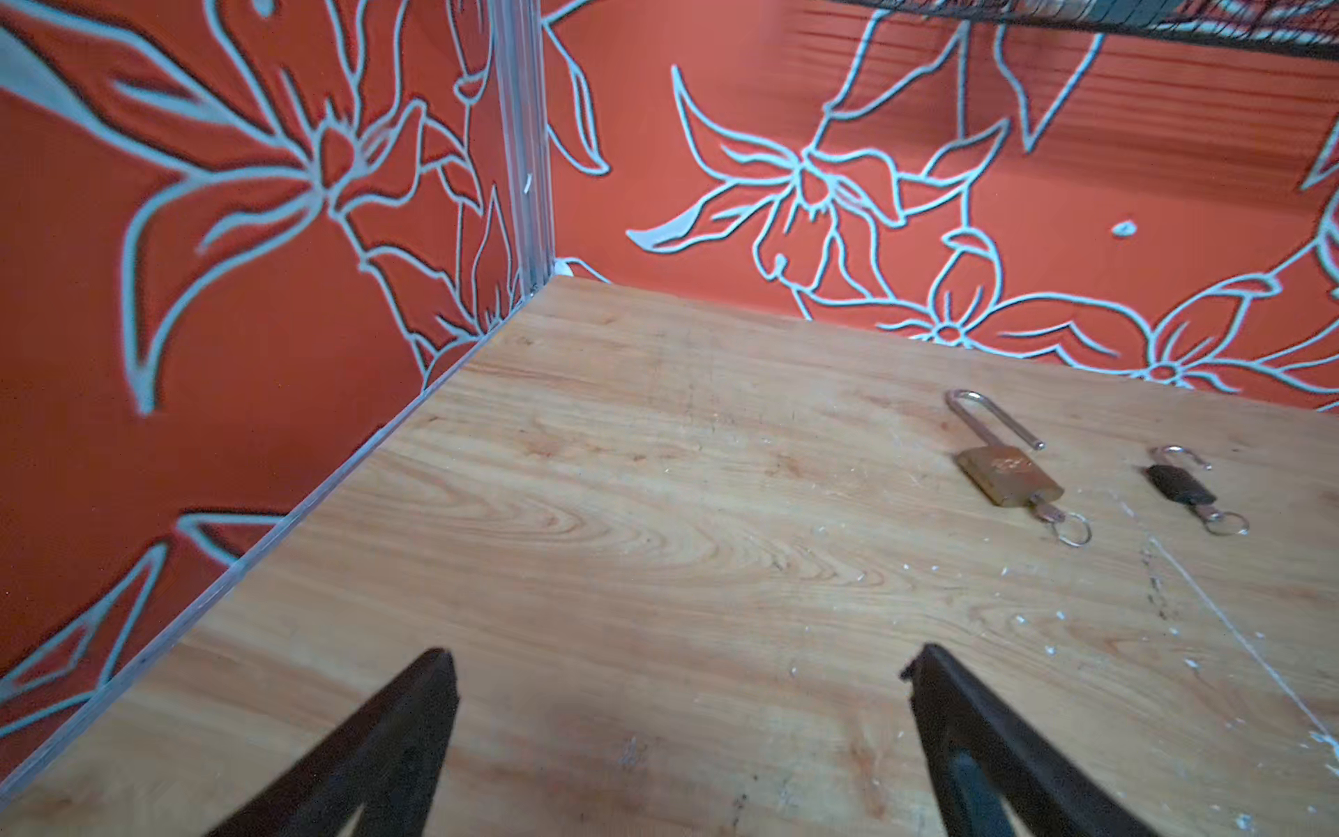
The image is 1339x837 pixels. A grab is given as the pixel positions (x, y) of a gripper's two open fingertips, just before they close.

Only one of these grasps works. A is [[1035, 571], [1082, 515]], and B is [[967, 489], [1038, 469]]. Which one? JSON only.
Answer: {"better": "B", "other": "slips"}

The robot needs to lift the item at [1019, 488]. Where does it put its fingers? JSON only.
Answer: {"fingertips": [[963, 489], [1067, 487]]}

